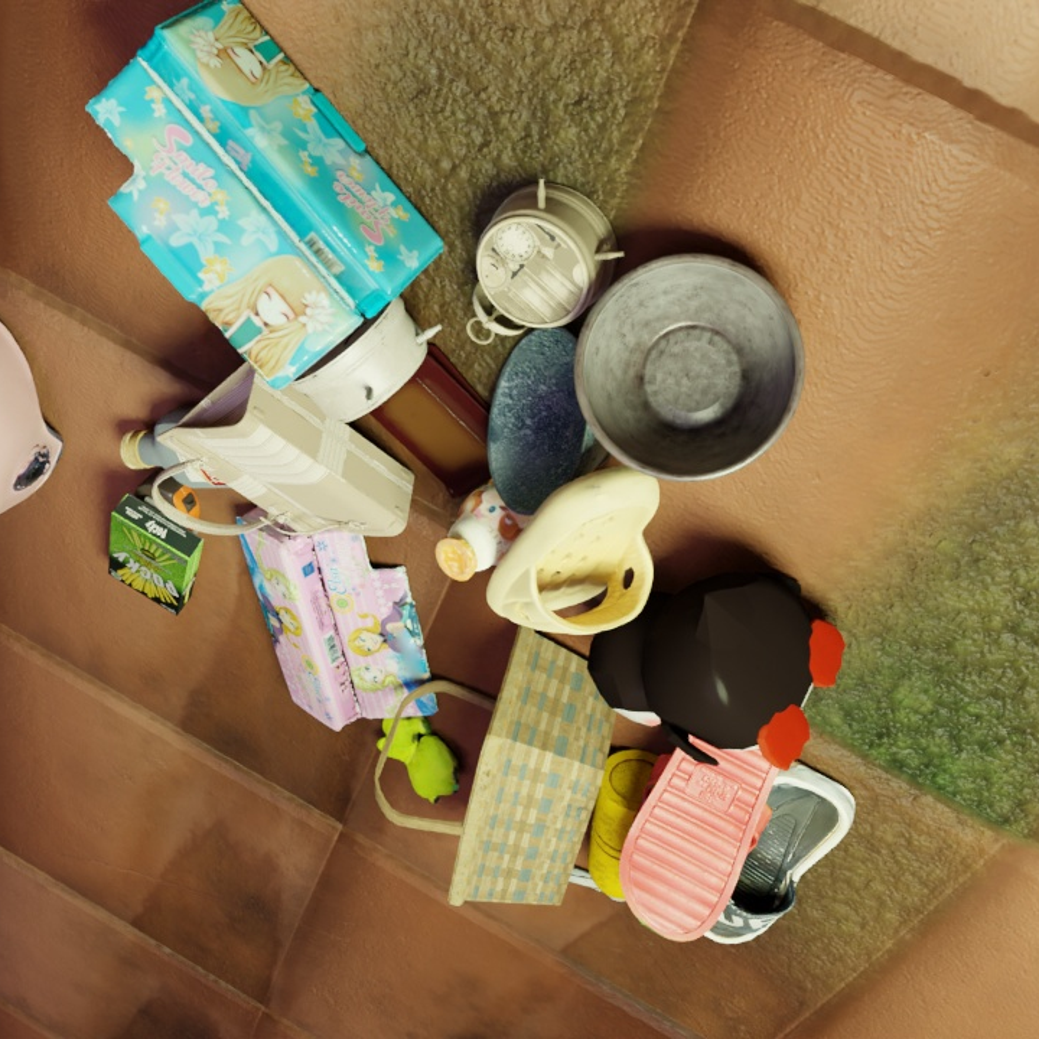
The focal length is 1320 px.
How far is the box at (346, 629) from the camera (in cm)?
121.5
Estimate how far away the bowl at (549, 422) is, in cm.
95.3
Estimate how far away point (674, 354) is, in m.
0.84
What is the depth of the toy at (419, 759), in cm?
129.6
